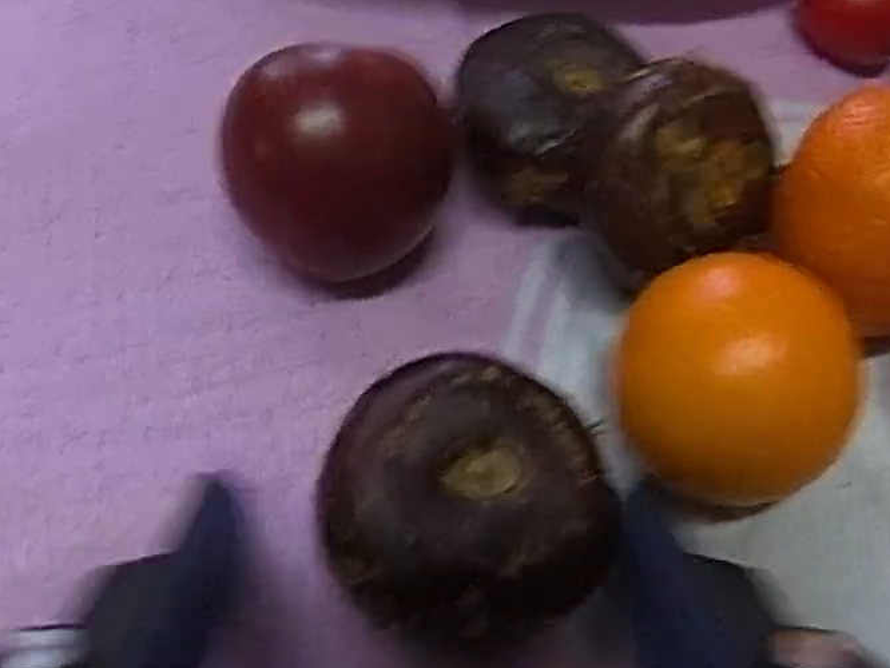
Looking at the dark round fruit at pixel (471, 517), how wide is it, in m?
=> 0.040
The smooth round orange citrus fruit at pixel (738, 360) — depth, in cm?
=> 10.2
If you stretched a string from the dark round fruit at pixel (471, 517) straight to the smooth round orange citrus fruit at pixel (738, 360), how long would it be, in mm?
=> 41
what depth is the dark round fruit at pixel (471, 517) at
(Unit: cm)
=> 10.5
